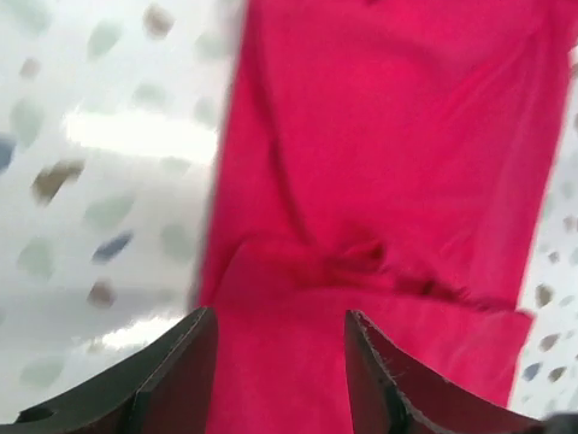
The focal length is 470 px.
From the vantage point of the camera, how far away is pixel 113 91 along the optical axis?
0.191 m

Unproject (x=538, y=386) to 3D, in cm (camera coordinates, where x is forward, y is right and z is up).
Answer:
(33.7, 18.8, -12.7)

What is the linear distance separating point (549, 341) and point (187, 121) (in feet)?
1.003

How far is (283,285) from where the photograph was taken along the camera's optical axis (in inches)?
8.37

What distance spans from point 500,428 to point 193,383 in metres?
0.072

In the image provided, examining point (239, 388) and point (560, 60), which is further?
point (560, 60)

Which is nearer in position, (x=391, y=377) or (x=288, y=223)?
(x=391, y=377)

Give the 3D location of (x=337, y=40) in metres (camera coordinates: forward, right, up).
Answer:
(0.222, 0.023, 0.082)

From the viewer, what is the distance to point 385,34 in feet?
0.753

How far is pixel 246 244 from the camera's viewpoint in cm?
21.4

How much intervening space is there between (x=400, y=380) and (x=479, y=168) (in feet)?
0.699

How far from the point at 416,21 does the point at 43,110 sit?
0.176m

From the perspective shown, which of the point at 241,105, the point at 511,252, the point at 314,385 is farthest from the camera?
the point at 511,252

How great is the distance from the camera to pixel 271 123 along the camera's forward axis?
8.49 inches

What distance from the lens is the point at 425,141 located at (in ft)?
0.825

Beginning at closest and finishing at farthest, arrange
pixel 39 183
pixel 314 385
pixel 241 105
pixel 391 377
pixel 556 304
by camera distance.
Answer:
1. pixel 391 377
2. pixel 39 183
3. pixel 241 105
4. pixel 314 385
5. pixel 556 304

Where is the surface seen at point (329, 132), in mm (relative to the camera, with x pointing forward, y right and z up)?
(227, 19, 40)

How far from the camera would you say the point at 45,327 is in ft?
0.608

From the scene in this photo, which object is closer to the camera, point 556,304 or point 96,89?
point 96,89

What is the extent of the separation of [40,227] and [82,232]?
15 millimetres

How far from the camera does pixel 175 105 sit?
202 mm

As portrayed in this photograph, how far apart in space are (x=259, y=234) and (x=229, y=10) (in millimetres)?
99

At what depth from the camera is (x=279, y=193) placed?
0.220 meters
